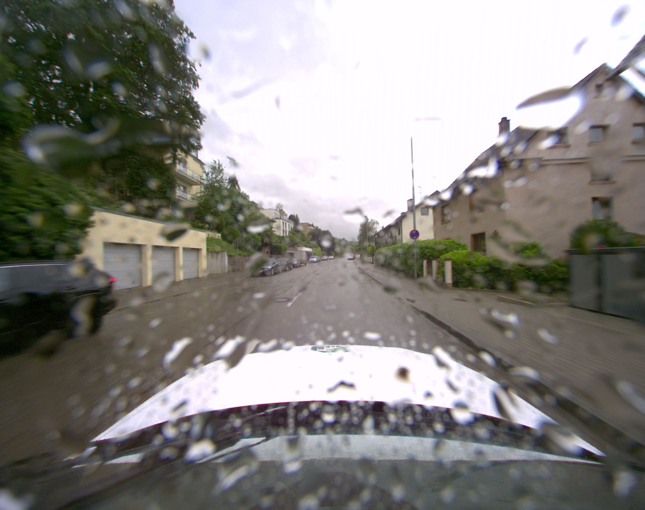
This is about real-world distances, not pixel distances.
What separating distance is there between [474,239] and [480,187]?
3.43 metres

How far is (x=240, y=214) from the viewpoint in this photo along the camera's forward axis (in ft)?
128

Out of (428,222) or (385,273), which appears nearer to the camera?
(385,273)

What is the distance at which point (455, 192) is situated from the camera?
1908 cm

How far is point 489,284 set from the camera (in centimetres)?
1116

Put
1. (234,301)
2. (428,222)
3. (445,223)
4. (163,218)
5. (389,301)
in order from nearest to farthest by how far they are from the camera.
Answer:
(389,301) → (234,301) → (445,223) → (163,218) → (428,222)

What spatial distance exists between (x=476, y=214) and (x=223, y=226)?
28652 mm

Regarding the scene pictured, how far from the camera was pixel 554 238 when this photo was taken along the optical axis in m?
13.1

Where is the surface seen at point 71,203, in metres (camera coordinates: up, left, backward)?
(1.78, 9.17, -8.65)

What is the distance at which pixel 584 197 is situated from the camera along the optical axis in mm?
13004

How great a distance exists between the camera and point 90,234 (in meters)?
9.92

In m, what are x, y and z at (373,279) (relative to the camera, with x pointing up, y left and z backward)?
(-1.52, -2.70, -14.14)

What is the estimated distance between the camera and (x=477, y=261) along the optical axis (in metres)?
10.5

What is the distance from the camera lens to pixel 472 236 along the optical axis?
55.2 ft

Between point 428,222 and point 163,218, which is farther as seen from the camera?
point 428,222

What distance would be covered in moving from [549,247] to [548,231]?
2.82ft

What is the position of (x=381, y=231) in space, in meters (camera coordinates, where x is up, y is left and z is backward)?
(5.19, -13.35, -58.85)

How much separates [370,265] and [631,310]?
2363 centimetres

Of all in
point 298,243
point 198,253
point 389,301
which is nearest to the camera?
point 389,301

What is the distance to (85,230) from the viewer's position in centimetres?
936

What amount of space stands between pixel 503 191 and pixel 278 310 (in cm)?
1391

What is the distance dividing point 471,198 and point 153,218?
2751cm
